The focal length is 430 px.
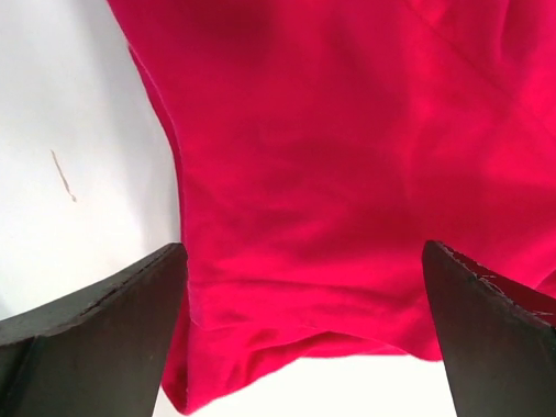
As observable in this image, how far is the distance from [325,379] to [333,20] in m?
0.21

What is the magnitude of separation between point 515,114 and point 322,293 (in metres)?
0.10

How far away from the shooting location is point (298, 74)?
132 millimetres

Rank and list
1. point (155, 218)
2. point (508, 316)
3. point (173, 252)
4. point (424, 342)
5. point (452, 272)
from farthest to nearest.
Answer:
point (155, 218) > point (424, 342) > point (173, 252) > point (452, 272) > point (508, 316)

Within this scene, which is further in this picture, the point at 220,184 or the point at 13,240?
the point at 13,240

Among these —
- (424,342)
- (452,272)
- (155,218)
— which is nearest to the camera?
(452,272)

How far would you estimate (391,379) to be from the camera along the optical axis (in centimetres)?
25.6

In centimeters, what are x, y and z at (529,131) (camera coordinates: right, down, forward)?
(8.4, -2.6, 13.7)

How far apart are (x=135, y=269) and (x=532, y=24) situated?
0.447 feet

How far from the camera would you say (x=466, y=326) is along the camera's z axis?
10.7cm

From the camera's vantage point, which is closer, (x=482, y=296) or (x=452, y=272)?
(x=482, y=296)

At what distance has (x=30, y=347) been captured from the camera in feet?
0.23

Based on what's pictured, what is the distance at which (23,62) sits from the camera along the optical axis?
0.548 ft

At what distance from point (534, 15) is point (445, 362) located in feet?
0.35

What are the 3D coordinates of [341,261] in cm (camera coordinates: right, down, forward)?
(2.5, 2.1, 17.1)

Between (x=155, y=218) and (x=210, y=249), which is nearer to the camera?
(x=210, y=249)

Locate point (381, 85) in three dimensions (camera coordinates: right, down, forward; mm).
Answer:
(33, -39, 132)

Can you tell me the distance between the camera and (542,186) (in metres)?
0.14

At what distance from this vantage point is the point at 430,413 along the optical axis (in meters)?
0.27

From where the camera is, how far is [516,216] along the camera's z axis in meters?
0.15

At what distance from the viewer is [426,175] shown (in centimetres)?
15.0

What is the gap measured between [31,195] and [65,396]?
0.483 ft

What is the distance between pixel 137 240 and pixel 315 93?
0.397ft
